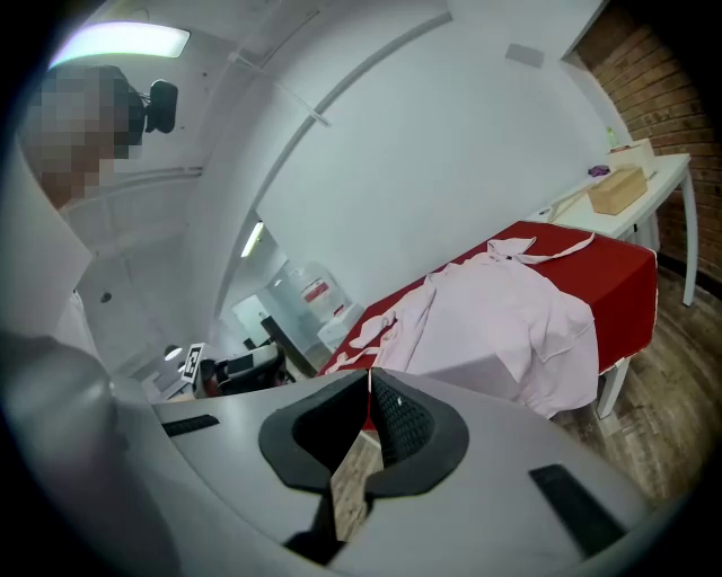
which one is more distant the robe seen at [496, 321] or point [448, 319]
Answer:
point [448, 319]
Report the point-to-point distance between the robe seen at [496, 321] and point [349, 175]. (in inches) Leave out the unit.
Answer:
44.4
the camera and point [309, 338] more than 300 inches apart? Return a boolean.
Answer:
false
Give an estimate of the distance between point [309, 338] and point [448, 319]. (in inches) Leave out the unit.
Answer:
163.5
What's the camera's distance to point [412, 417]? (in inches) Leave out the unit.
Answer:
2.6
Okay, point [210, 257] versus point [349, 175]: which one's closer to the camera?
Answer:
point [349, 175]
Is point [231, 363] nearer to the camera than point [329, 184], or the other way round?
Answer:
point [231, 363]
